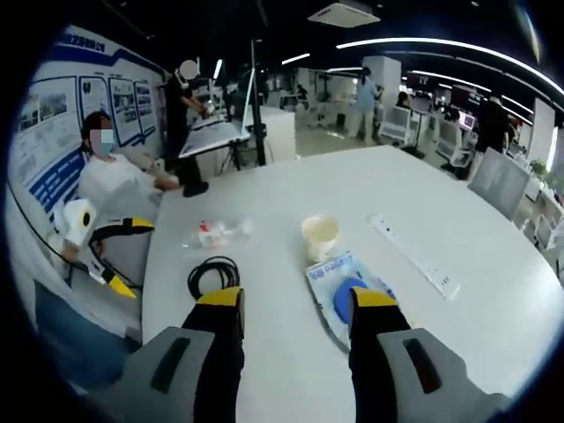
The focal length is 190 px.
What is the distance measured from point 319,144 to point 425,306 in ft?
11.08

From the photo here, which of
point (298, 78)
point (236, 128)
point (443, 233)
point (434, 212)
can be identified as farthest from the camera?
point (298, 78)

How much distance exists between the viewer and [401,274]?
1.020 feet

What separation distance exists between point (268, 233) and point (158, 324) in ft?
1.07

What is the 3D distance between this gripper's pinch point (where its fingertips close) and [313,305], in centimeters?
19.4

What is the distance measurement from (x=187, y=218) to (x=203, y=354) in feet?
1.73

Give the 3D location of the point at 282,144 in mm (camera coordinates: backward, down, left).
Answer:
(-2140, -739, 112)

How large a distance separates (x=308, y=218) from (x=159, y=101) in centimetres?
534.6

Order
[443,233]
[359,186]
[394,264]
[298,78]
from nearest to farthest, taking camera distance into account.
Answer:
1. [394,264]
2. [443,233]
3. [359,186]
4. [298,78]

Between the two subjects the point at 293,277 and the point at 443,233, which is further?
the point at 443,233

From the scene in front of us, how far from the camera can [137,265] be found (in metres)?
0.34

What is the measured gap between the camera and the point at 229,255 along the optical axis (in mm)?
382

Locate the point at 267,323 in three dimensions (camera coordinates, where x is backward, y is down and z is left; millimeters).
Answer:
(-258, 192, 40)

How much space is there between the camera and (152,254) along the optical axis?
14.72 inches

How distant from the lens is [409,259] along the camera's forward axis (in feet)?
1.11

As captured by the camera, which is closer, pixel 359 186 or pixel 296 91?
pixel 359 186

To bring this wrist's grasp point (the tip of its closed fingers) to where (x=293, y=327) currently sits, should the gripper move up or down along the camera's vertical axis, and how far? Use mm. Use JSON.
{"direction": "down", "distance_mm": 138}

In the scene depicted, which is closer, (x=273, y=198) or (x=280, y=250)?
(x=280, y=250)

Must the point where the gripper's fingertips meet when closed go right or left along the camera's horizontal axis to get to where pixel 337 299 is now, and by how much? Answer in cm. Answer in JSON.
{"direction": "right", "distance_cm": 6.5}

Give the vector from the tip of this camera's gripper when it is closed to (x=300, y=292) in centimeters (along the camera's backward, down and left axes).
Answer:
(-17.9, 9.7, -0.3)

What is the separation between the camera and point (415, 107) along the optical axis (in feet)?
7.75

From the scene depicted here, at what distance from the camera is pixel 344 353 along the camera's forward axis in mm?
207

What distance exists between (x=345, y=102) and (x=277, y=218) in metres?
4.85

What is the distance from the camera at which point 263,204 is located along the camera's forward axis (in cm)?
53.2

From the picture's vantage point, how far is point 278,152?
2.19 m

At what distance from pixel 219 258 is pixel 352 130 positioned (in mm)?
3950

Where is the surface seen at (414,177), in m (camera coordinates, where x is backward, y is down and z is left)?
(-0.637, -0.116, -0.500)
